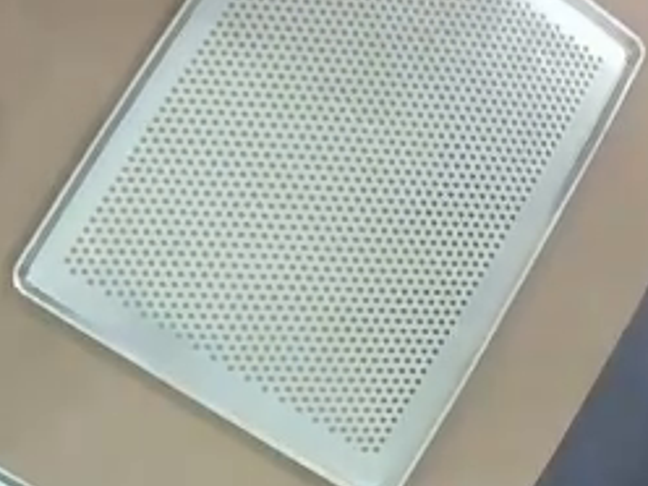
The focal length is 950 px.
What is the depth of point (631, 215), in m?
0.678
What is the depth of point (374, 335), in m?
0.656
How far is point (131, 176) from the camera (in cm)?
63.4
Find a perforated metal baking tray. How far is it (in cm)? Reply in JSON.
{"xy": [346, 158], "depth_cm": 65.0}
